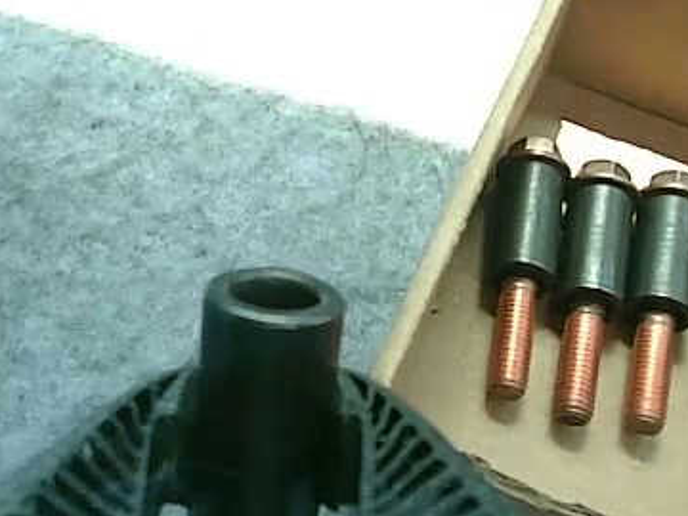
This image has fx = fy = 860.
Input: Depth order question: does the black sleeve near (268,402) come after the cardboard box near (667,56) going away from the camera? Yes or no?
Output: No.
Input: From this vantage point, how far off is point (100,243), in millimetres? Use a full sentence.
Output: In this image, the depth of point (100,243) is roughly 230 mm.
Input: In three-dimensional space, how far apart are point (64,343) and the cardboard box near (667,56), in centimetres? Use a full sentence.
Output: The estimated distance from the cardboard box near (667,56) to point (64,343) is 19.0 cm.
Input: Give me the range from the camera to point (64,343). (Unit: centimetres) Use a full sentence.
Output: Relative to the camera, point (64,343) sits at a depth of 21.4 cm.
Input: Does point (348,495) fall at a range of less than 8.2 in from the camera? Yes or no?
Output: Yes.
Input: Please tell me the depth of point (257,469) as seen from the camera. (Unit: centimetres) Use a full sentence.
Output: The estimated depth of point (257,469) from the camera is 11.3 cm.
